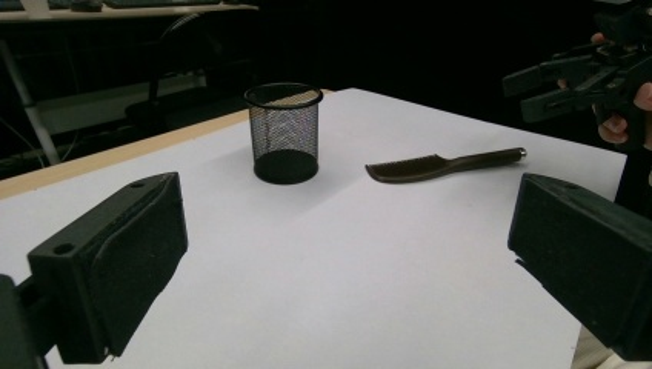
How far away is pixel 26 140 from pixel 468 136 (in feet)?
5.793

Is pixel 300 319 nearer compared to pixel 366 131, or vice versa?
pixel 300 319

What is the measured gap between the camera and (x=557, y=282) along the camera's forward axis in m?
0.079

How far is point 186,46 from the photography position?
0.975m

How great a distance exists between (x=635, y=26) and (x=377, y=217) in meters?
0.293

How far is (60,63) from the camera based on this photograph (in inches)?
58.12

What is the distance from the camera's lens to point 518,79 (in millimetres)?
395

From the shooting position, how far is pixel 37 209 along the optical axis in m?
0.348

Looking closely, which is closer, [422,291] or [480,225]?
[422,291]

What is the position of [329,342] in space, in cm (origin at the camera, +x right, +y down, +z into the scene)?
(0.3, 10.9, 23.2)

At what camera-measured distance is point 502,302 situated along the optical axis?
26.4cm

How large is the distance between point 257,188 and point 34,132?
1.630 meters

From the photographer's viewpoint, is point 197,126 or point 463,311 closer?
point 463,311

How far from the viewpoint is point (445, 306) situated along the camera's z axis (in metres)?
0.259

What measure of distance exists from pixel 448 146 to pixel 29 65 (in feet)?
5.803

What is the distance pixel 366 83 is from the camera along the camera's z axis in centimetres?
154.4

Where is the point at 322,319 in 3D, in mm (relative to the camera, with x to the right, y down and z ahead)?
(-3, 100, 247)
